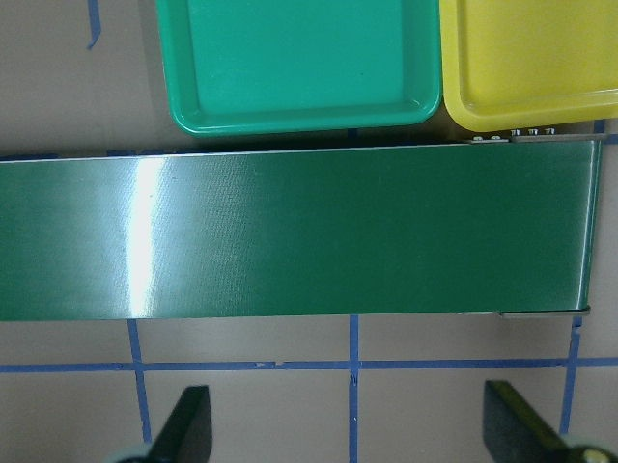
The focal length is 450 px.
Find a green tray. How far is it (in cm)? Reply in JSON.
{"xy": [256, 67], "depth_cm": 42.8}
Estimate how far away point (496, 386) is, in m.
0.14
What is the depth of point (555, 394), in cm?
50.0
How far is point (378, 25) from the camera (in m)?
0.42
